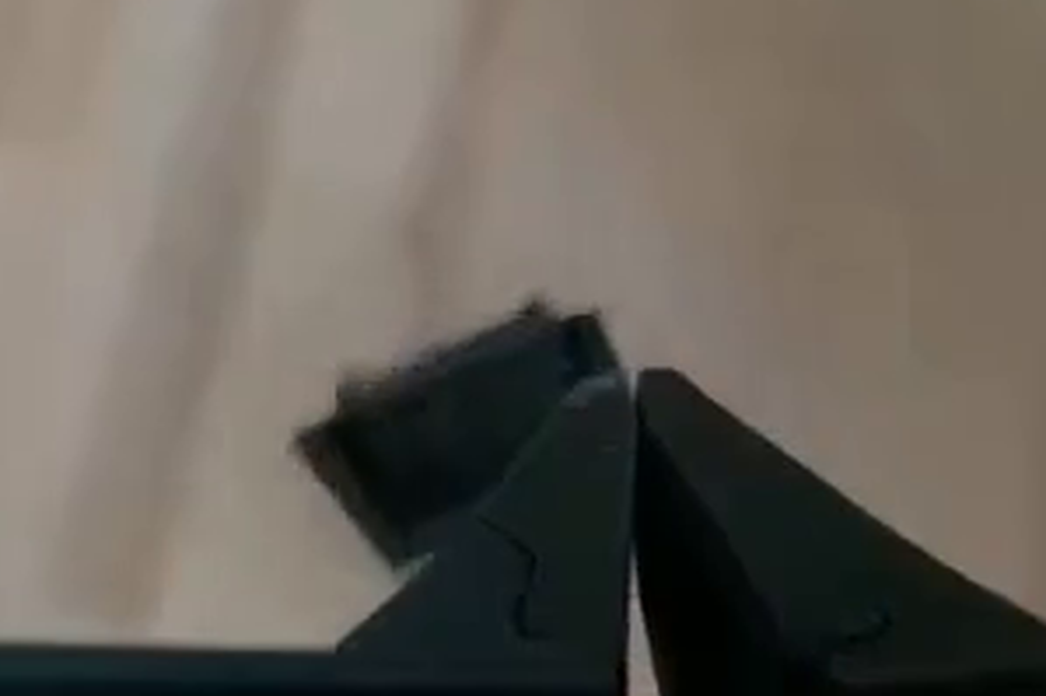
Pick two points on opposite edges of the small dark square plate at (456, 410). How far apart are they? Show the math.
Actual size ~ 6.4 cm
Opposite edges: (344, 506), (554, 310)
Size in pixels = sqrt((554 - 344)**2 + (506 - 310)**2) = 287 px
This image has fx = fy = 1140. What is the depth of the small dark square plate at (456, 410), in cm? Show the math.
Depth = focal length * actual size / size in pixels = 1140 * 6.4 / 287 = 25.4 cm
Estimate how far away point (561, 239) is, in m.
0.265
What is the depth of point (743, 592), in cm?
6.9
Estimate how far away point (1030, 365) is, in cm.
25.7
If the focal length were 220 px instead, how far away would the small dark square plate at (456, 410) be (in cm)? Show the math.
Depth = focal length * actual size / size in pixels = 220 * 6.4 / 287 = 4.9 cm
